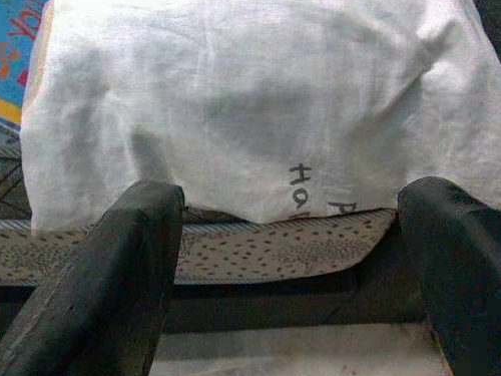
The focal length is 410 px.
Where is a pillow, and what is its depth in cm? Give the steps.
Location: (273, 71)
Edges: (28, 82), (500, 64)
Span in pixels = √((500 − 28)² + (82 − 64)²) = 472 px
Actual span ≈ 31.8 cm
Distance = focal length × actual span ÷ span in pixels = 410 × 31.8 ÷ 472 = 27.6 cm
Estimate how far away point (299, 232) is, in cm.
40.6
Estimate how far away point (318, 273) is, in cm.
50.7
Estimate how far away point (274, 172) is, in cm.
29.6
